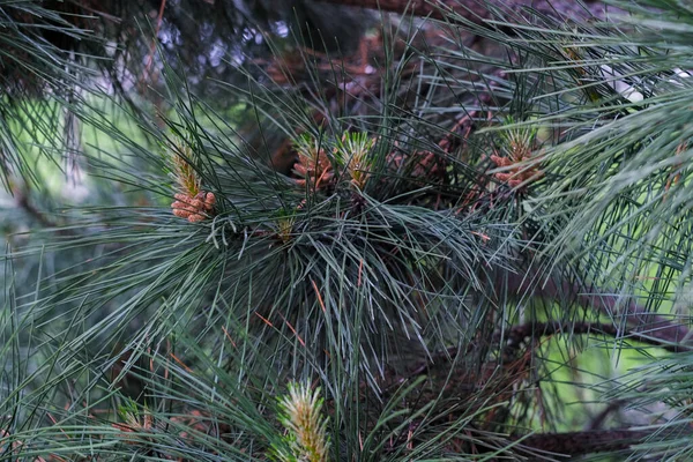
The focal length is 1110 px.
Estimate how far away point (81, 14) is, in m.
1.354
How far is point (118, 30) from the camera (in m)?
1.398
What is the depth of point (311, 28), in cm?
173.9
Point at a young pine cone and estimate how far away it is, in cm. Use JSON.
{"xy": [193, 206], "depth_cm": 101.0}
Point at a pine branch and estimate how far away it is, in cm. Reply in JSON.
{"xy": [578, 329], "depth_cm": 132.7}
